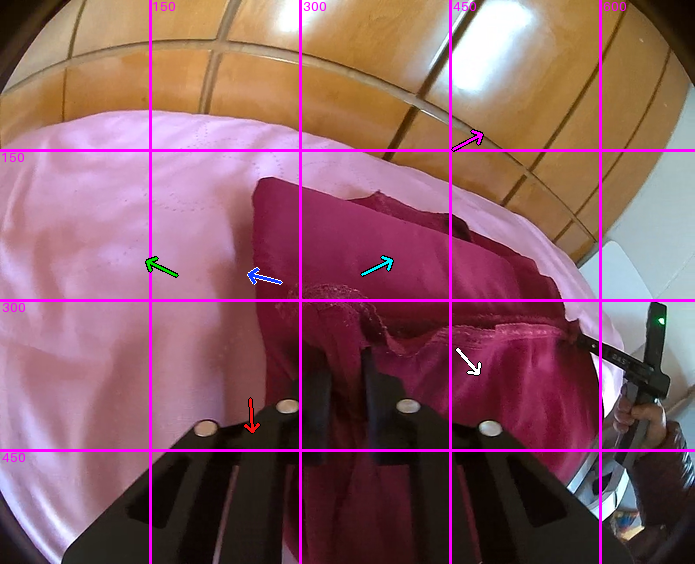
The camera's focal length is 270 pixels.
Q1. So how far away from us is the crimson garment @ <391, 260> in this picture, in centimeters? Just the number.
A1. 20.1

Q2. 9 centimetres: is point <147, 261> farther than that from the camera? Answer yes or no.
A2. yes

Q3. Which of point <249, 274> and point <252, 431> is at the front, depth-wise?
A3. point <252, 431>

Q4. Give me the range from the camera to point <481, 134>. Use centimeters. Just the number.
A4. 47.8

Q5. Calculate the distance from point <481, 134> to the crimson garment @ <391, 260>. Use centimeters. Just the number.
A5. 50.7

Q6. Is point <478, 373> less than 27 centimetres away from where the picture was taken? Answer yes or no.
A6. yes

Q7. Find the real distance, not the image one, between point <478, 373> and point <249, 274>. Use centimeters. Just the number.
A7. 16.5

